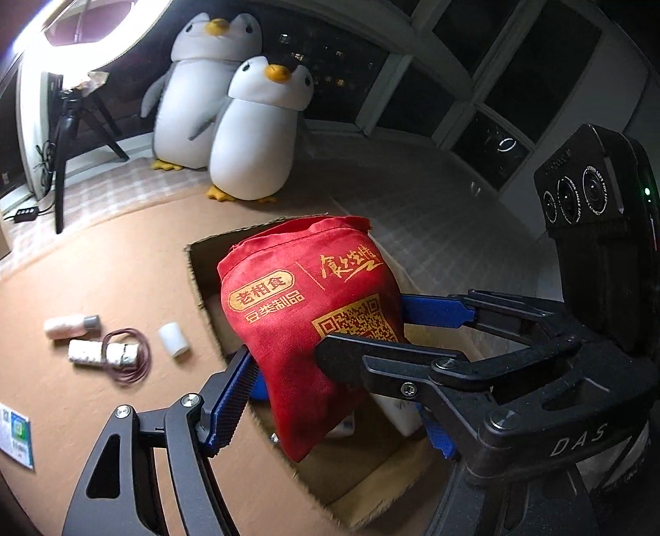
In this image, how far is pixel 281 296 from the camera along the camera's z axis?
0.342 feet

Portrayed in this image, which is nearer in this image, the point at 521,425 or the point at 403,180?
the point at 521,425

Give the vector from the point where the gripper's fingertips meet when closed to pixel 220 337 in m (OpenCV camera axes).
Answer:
(-0.102, 0.018, 0.084)

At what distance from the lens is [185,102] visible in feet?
0.812

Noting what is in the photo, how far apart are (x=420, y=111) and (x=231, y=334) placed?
45.70 inches

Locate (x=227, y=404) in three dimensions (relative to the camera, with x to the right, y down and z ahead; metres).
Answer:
(-0.036, 0.043, 0.075)

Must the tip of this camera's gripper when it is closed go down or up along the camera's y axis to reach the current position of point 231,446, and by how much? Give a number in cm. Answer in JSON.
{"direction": "down", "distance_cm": 10.3}

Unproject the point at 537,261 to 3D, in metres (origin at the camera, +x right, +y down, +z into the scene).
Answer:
(0.857, -0.081, 0.802)

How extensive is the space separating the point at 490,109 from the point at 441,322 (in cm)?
146.4

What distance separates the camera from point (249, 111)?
236 mm

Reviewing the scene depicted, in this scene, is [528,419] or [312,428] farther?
[312,428]

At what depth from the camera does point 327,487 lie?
0.546 feet

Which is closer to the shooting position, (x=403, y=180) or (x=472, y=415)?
(x=472, y=415)

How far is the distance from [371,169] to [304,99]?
0.357m

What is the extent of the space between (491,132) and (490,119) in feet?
0.242

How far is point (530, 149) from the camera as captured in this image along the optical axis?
2.871 ft

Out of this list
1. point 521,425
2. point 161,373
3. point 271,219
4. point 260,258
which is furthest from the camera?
point 271,219

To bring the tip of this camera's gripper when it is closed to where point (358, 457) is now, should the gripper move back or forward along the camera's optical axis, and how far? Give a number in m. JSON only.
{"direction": "forward", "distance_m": 0.062}

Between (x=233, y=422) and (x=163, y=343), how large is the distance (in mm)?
169

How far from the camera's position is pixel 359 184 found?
19.81 inches

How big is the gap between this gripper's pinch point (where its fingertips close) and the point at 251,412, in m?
0.071

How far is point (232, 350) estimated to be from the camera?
21.2cm

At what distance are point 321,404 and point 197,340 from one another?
0.550 feet

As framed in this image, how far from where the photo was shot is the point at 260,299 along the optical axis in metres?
0.105

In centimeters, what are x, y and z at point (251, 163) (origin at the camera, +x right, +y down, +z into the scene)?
(-9.9, -14.5, 27.9)

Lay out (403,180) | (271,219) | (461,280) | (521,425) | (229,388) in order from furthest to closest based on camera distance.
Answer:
1. (403,180)
2. (461,280)
3. (271,219)
4. (229,388)
5. (521,425)

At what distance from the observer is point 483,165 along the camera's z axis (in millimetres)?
1109
